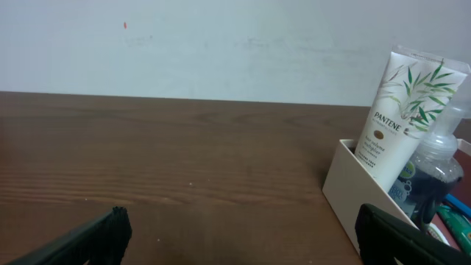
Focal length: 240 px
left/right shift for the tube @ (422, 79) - 173 millimeters right
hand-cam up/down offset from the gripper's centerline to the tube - 19 millimeters up
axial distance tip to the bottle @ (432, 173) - 143 millimeters
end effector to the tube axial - 150 millimeters
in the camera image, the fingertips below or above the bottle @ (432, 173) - below
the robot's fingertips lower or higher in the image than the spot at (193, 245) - higher
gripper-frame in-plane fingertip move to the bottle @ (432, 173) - 213 millimeters right / 81 millimeters down
